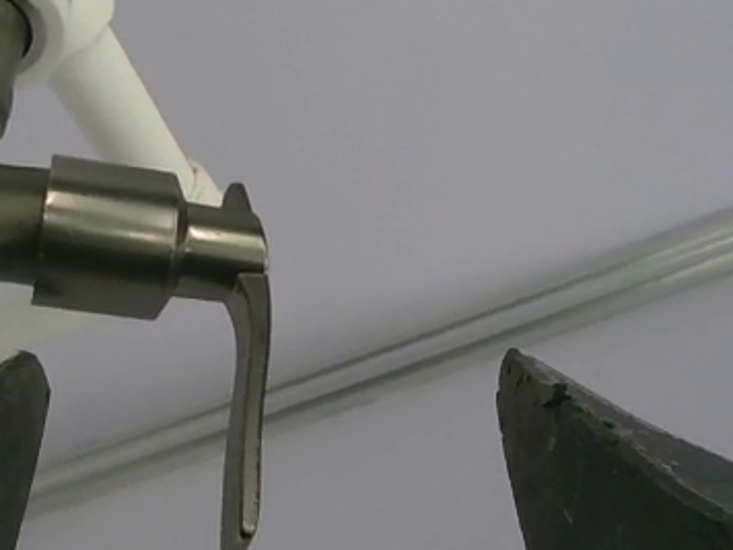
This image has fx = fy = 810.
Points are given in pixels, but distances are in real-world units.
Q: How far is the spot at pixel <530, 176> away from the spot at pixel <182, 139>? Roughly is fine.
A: Roughly 252 mm in a straight line.
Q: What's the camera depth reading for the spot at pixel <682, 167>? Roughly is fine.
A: Looks like 620 mm.
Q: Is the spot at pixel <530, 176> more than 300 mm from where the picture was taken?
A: yes
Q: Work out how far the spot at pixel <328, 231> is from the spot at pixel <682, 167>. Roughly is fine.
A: It's about 268 mm.
